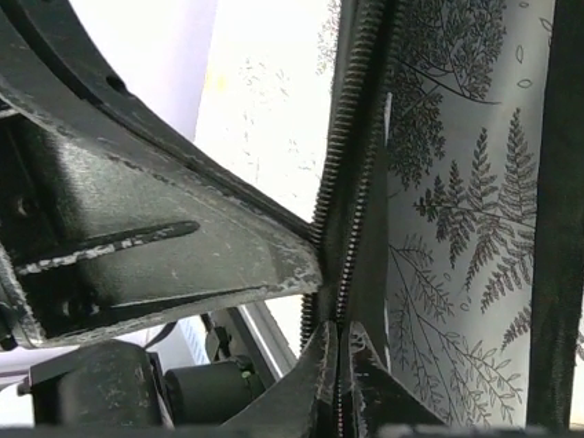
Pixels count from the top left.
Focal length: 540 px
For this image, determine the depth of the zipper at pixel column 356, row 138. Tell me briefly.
I'd estimate 13.1 centimeters.

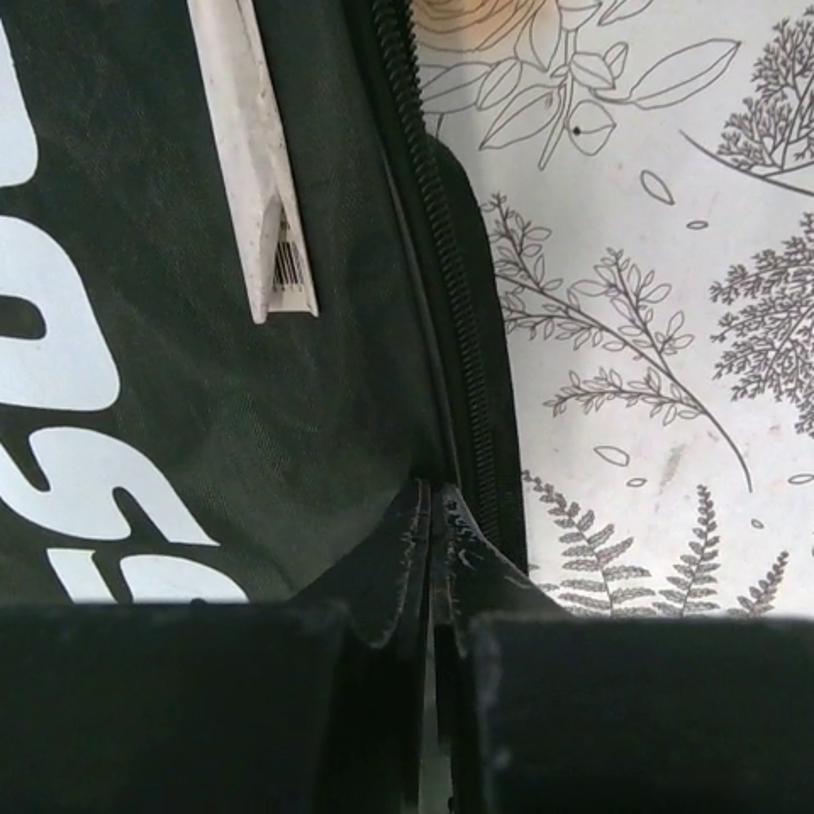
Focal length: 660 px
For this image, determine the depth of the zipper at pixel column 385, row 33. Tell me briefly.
I'd estimate 11.1 centimeters.

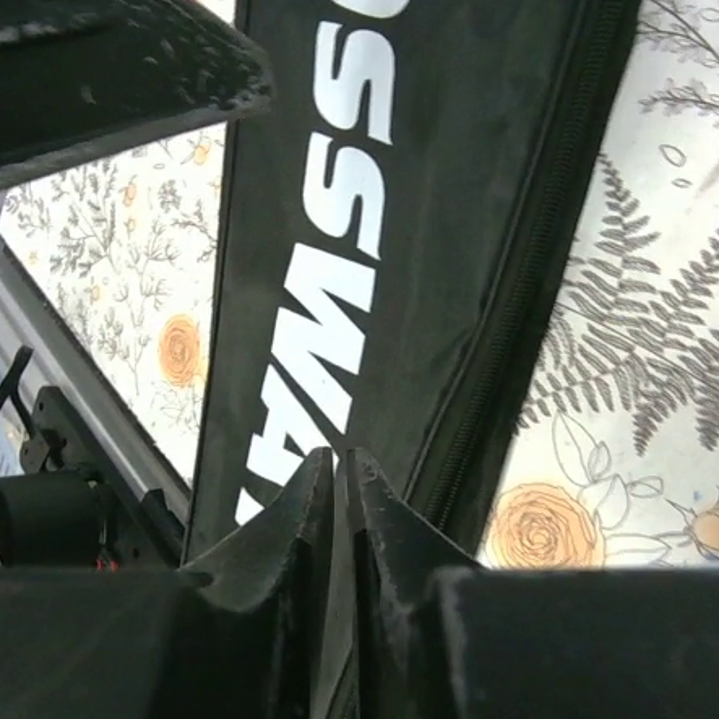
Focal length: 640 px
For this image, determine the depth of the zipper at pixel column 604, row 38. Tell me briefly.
I'd estimate 19.7 centimeters.

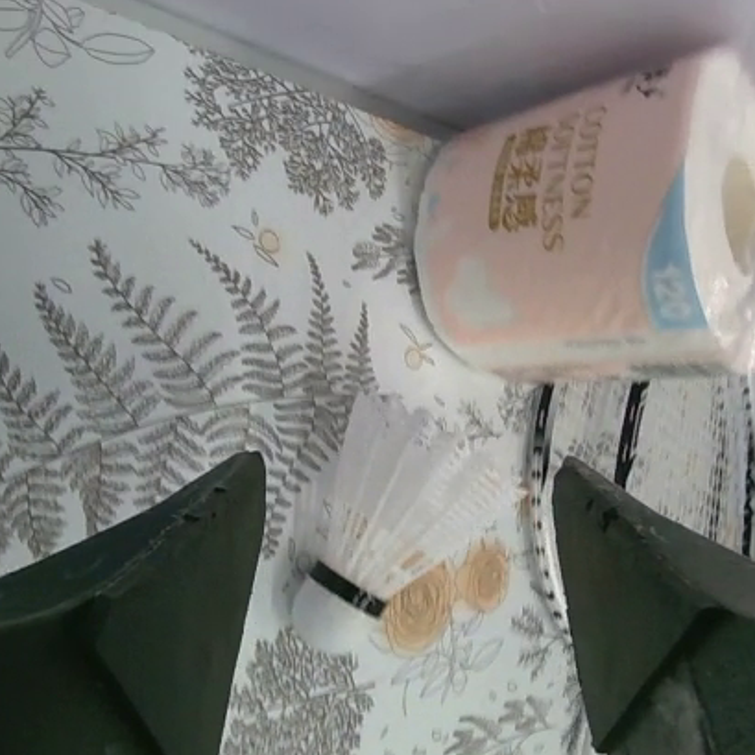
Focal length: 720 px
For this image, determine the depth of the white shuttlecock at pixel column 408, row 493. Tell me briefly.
I'd estimate 27.0 centimeters.

